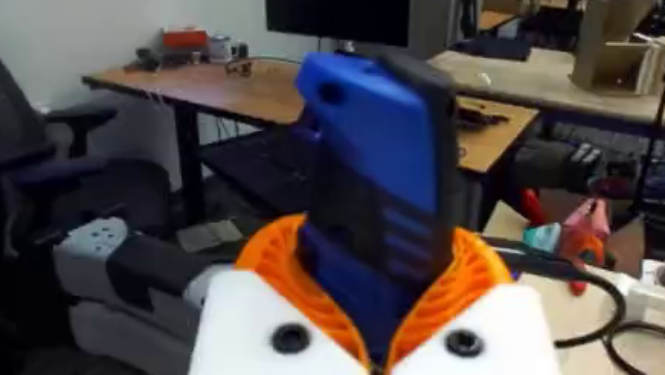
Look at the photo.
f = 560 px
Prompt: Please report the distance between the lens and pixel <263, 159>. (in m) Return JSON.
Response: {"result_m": 1.022}

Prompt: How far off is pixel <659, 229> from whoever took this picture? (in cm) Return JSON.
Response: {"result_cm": 229.1}

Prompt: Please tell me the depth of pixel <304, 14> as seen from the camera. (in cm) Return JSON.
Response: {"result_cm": 190.8}

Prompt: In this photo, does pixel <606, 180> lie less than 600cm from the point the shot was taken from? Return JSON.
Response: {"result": true}

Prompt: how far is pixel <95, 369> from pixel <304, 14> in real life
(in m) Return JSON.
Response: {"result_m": 1.291}

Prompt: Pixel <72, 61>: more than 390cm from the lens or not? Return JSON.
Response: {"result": false}

